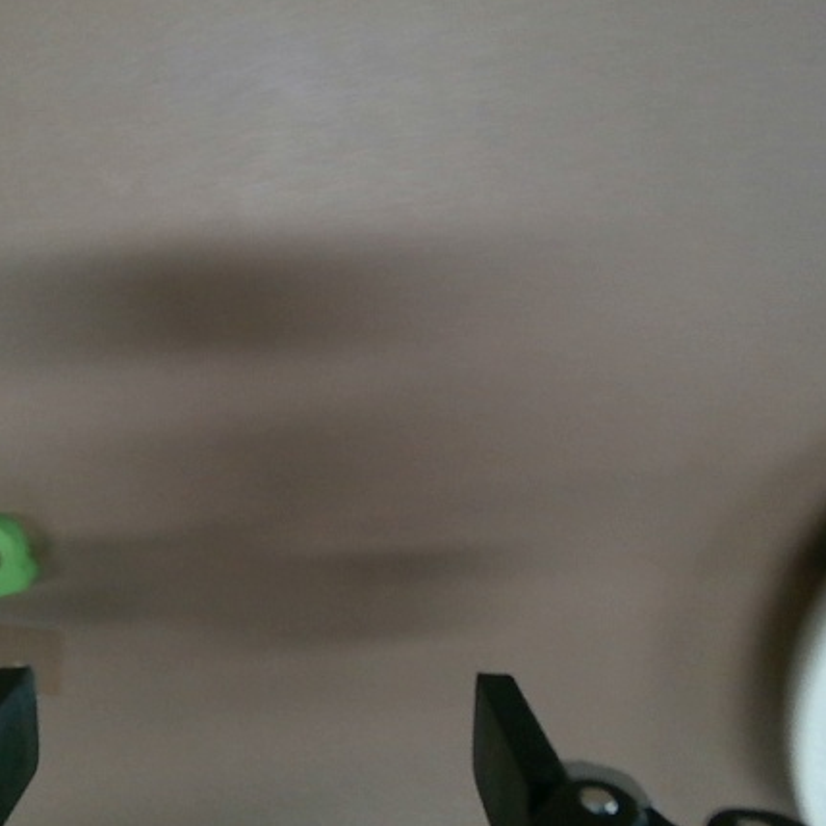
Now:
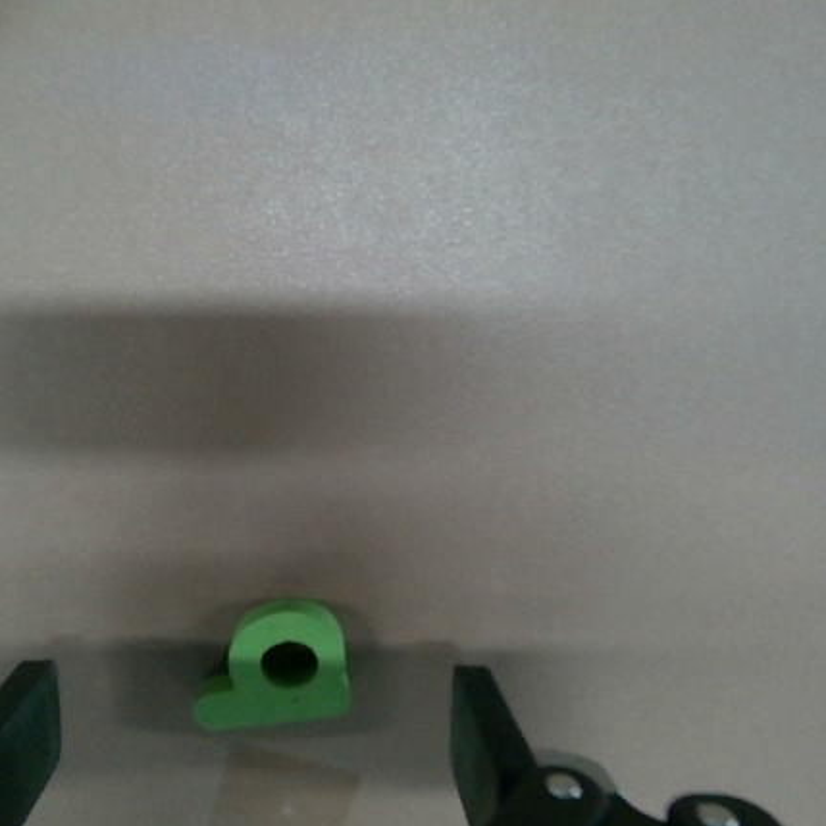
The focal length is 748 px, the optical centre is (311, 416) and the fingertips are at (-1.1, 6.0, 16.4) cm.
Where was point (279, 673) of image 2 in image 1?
out of view
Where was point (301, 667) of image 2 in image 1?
out of view
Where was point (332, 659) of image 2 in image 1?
[12, 552]
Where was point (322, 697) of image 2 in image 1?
[8, 579]
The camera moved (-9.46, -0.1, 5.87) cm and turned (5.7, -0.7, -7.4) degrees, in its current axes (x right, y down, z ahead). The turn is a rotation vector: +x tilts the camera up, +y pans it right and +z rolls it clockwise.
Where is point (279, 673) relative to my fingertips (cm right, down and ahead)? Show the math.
Same point in image 1: out of view, so can't triangulate
Depth ~ 15.7 cm
Right of the camera = (x - centre x) * depth / focal length = (279 - 311) * 15.7 / 748 = -0.7 cm
Down from the camera = (y - centre y) * depth / focal length = (673 - 416) * 15.7 / 748 = 5.4 cm
Offset = (right, down, depth) - fingertips = (-0.7, 5.4, 15.7) - (-1.1, 6.0, 16.4) = (0.4, -0.6, -0.7) cm
Would the fingertips close on that exact spot? yes
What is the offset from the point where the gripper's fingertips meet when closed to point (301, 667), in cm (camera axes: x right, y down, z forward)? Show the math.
Same point in image 1: out of view, so can't triangulate
Depth ~ 15.9 cm
Right of the camera = (x - centre x) * depth / focal length = (301 - 311) * 15.9 / 748 = -0.2 cm
Down from the camera = (y - centre y) * depth / focal length = (667 - 416) * 15.9 / 748 = 5.3 cm
Offset = (right, down, depth) - fingertips = (-0.2, 5.3, 15.9) - (-1.1, 6.0, 16.4) = (0.9, -0.7, -0.5) cm
Would the fingertips close on that exact spot? yes
